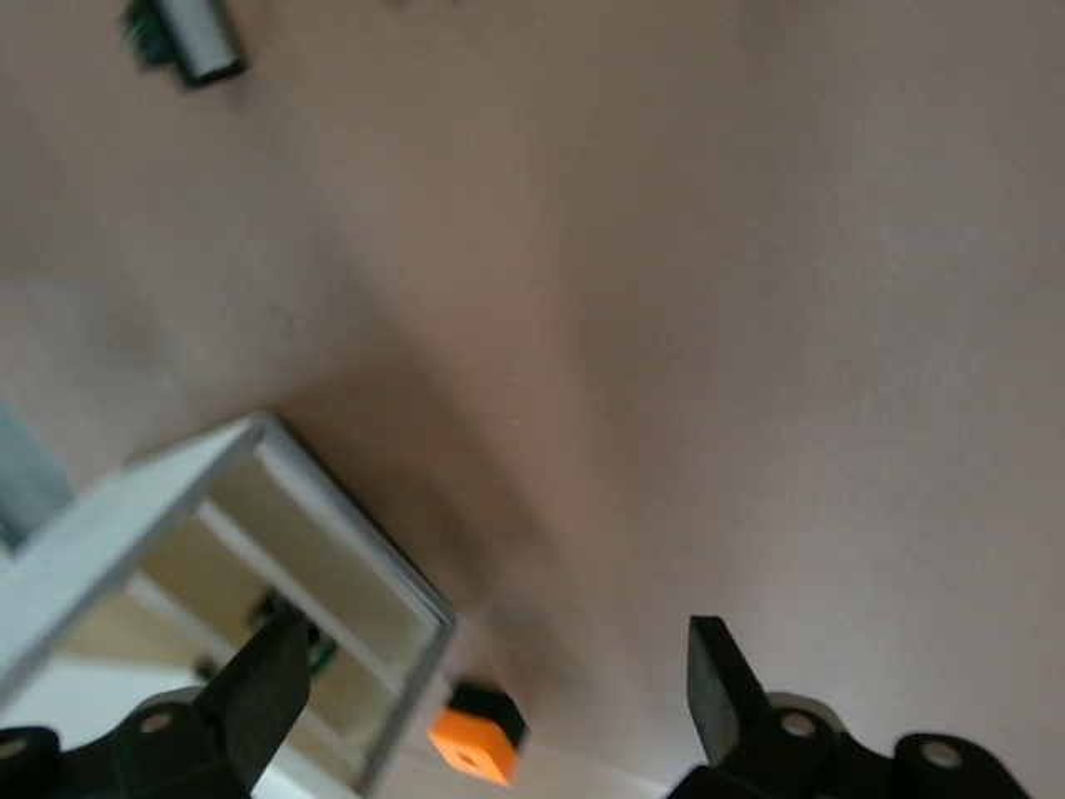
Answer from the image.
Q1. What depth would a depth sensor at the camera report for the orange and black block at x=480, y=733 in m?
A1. about 0.684 meters

